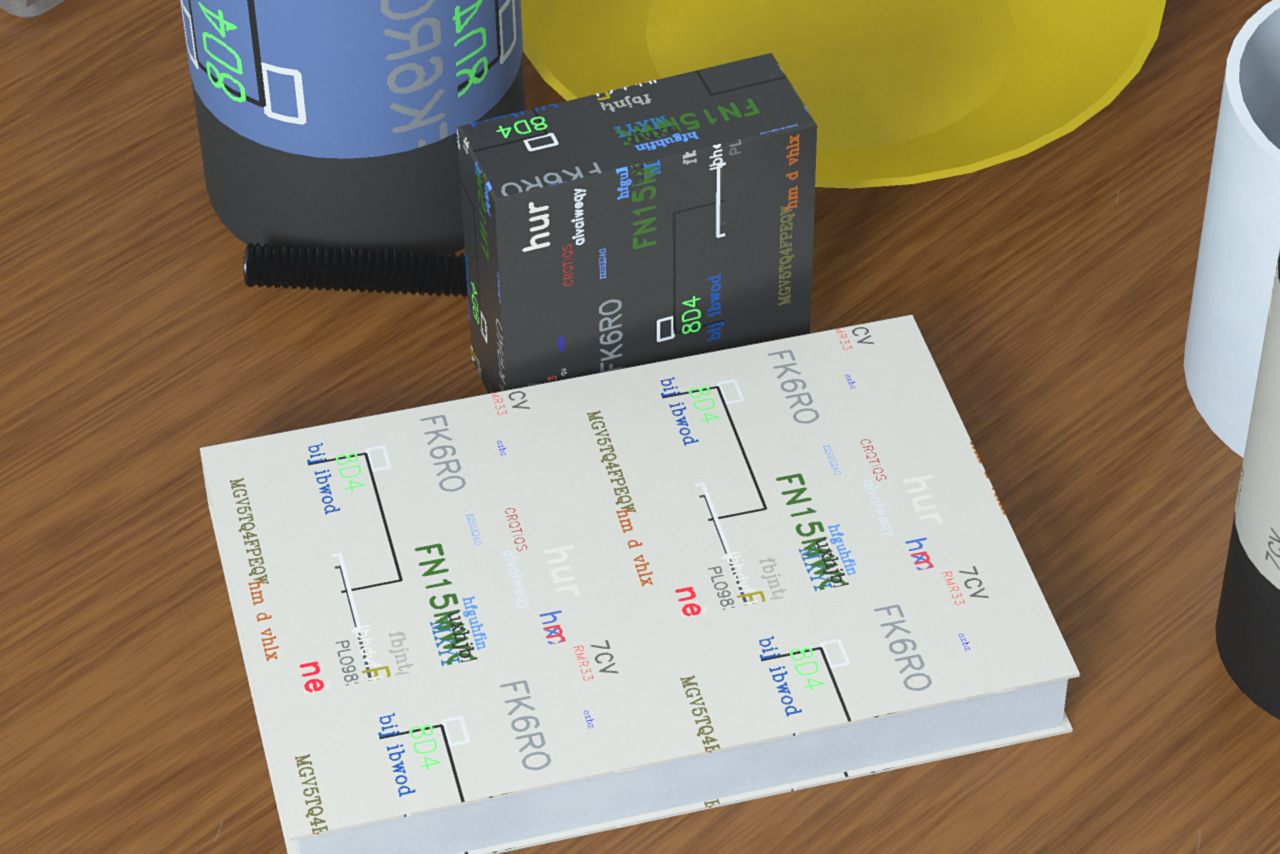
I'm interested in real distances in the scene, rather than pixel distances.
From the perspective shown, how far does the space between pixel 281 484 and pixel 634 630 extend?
0.097 metres

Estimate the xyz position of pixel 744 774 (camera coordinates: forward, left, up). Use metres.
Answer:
(0.729, -0.023, -0.078)

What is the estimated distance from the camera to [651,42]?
3.021 ft

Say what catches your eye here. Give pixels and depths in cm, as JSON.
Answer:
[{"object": "box", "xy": [639, 225], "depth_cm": 78.1}]

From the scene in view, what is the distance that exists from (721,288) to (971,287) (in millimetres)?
82

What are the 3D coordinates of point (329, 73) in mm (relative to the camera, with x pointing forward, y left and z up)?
(811, 77, 88)

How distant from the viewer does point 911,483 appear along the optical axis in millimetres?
774

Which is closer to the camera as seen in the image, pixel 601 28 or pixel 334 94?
pixel 334 94

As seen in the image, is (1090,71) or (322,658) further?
(1090,71)

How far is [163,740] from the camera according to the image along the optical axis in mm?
747

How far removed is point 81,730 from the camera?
2.460 feet

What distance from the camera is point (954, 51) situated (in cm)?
91.6

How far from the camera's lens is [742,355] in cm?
80.6

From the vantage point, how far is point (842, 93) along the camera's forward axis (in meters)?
0.904

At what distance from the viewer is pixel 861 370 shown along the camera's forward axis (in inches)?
31.56

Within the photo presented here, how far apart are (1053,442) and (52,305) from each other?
0.860 feet

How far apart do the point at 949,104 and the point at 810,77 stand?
40mm

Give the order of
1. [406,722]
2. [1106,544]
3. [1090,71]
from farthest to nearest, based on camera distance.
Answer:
[1090,71], [1106,544], [406,722]
